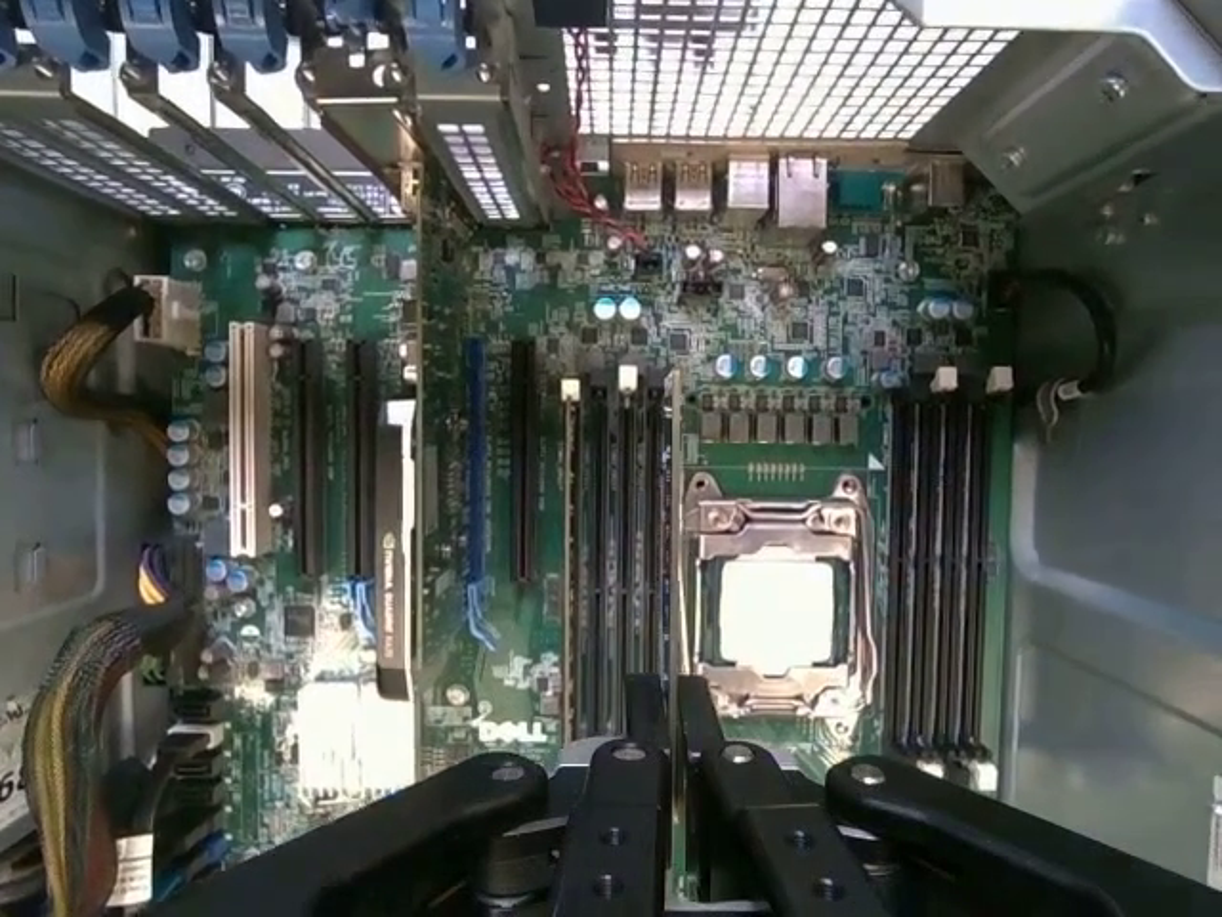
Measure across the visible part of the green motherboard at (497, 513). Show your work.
Actual size ≈ 31.7 cm
Edge pixels: (176, 513), (1005, 513)
Size in the image = 1005 - 176 = 829 px
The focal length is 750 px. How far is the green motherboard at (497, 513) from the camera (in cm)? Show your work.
Distance from the camera = focal length × actual size / size in the image = 750 × 31.7 / 829 = 28.7 cm
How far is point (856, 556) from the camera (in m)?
0.28
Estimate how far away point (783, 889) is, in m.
0.07
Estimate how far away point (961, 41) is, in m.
0.18
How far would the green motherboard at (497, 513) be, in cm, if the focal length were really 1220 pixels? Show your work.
Distance from the camera = focal length × actual size / size in the image = 1220 × 31.7 / 829 = 46.7 cm
